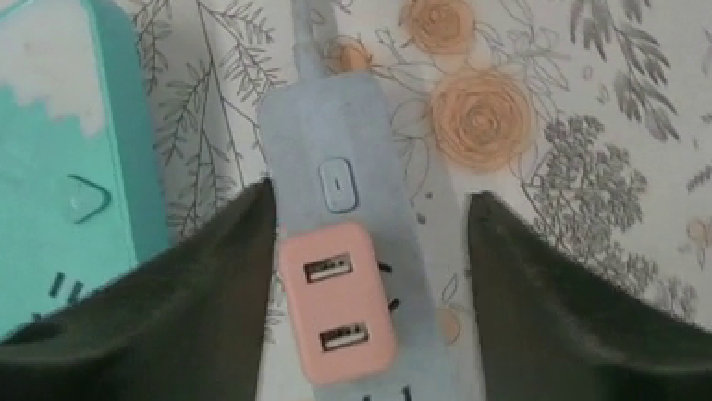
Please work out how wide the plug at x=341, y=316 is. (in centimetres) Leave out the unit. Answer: 2.5
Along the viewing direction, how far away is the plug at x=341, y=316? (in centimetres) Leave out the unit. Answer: 18.9
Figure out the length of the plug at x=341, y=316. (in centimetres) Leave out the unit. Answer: 3.9
